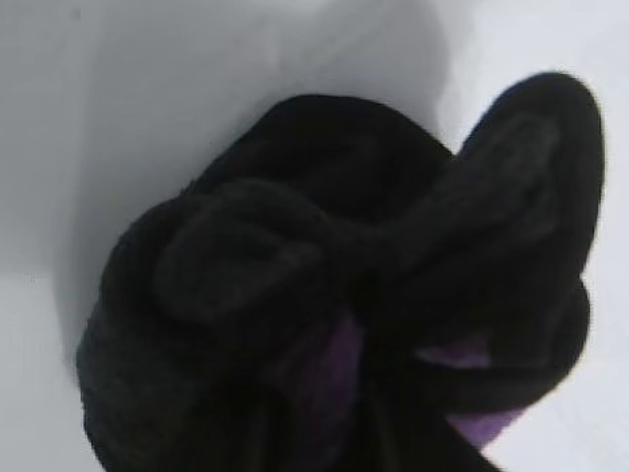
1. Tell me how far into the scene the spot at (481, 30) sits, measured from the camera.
6.3 inches
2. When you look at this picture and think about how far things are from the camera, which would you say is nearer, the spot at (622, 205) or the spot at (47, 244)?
the spot at (47, 244)
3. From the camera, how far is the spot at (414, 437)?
3.4 inches
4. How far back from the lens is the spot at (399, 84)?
6.3 inches
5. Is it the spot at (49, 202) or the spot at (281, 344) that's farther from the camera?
the spot at (49, 202)
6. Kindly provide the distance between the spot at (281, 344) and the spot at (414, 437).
0.8 inches
